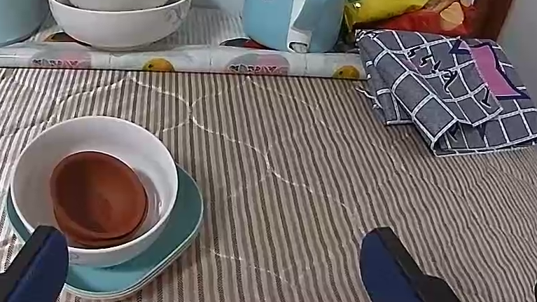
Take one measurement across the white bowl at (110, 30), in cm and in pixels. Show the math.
Actual span ≈ 16.7 cm
Edge pixels: (52, 14), (186, 16)
Span in the image = √((186 − 52)² + (16 − 14)²) = 134 px
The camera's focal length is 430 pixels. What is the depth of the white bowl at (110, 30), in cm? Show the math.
Depth = focal length × actual span / span in the image = 430 × 16.7 / 134 = 53.6 cm
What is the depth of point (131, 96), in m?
0.49
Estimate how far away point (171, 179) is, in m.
0.31
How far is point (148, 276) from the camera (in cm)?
29.0
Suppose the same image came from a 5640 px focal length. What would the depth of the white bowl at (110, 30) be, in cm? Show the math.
Depth = focal length × actual span / span in the image = 5640 × 16.7 / 134 = 702.9 cm
